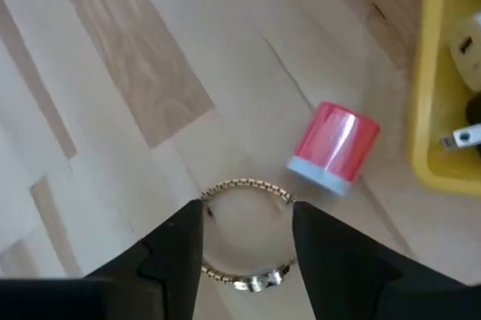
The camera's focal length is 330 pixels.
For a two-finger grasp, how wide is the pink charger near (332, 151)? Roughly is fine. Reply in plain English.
It measures about 3 cm.

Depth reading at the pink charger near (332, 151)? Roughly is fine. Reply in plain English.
It's about 14 cm away.

